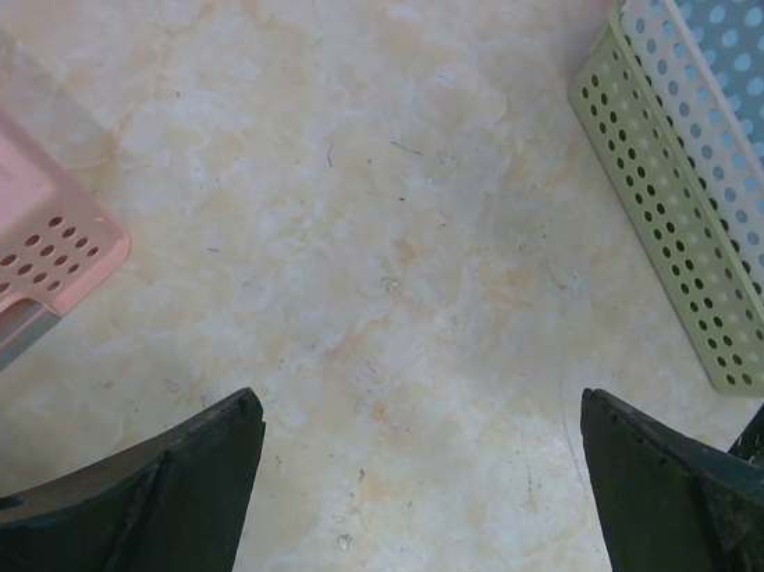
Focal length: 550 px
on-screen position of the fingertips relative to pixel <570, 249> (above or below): below
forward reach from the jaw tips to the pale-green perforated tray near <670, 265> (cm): 21.6
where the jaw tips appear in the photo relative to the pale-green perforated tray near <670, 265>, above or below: below
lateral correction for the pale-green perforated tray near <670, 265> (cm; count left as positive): -18.1
